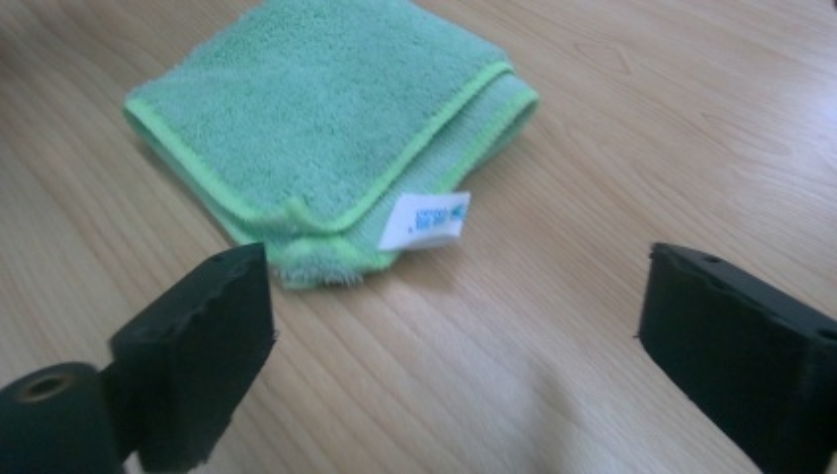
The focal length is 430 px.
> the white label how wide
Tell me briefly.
Around 1.8 cm across.
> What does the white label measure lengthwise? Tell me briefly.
Roughly 2.6 cm.
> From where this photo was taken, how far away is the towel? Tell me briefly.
17.2 cm from the camera.
